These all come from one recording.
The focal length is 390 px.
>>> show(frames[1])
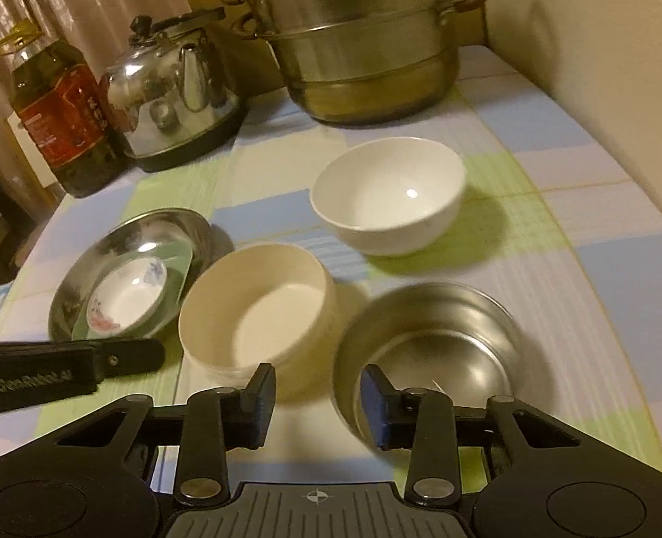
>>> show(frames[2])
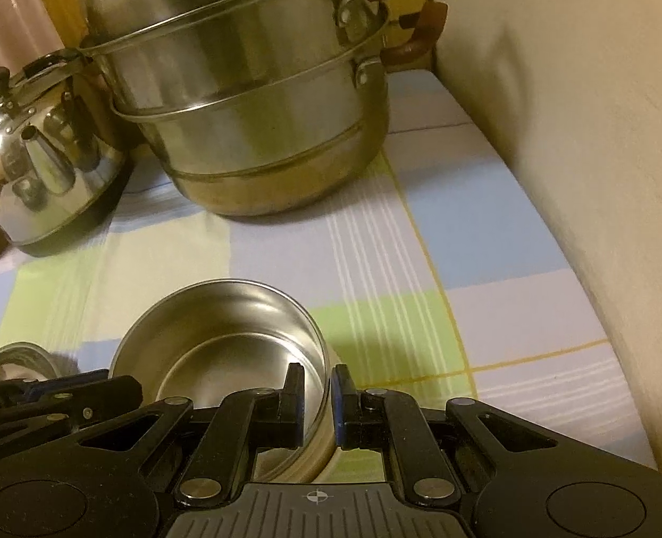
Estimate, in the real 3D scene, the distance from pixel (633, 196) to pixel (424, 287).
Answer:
Approx. 7.1 inches.
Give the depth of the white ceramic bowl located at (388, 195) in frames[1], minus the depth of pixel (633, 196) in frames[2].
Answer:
5.6 inches.
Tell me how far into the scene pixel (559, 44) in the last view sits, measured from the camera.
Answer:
Approx. 9.3 inches.
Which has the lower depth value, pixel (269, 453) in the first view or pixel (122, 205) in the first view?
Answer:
Pixel (269, 453) in the first view.
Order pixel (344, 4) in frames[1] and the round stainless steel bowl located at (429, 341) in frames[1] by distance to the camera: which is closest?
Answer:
The round stainless steel bowl located at (429, 341) in frames[1].
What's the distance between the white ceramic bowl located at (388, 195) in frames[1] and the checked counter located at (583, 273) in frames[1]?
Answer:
Approx. 7.2 inches.
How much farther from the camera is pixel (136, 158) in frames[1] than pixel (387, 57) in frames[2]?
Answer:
12.5 inches.
